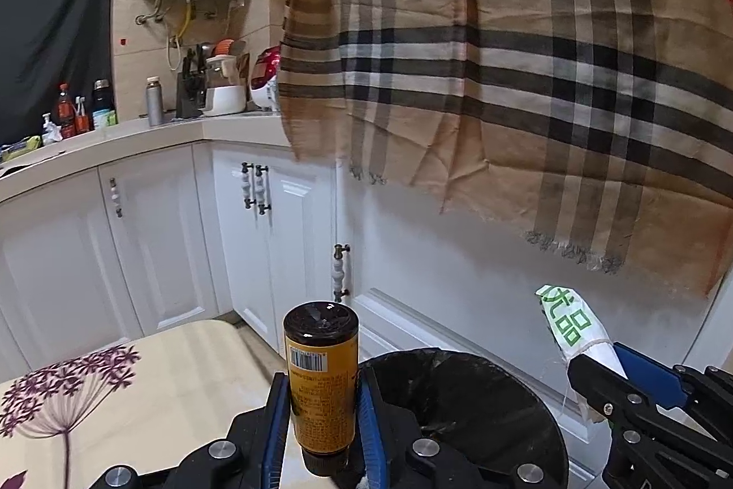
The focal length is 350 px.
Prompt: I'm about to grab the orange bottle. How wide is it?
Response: 2.0 cm

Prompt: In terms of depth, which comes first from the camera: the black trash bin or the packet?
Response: The packet

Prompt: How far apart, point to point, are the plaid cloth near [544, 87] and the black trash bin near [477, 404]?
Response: 36.1 cm

